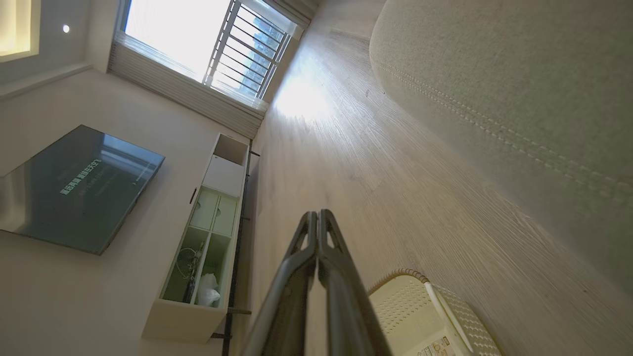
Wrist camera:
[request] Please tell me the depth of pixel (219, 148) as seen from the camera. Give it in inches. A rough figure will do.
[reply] 97
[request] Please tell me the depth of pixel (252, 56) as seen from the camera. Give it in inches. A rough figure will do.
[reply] 128
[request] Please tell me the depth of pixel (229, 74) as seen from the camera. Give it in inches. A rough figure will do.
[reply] 130
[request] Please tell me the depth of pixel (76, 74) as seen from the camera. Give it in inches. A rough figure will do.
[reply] 103
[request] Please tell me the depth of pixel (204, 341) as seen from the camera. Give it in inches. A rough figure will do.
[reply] 53
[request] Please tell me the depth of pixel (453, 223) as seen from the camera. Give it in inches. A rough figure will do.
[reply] 21
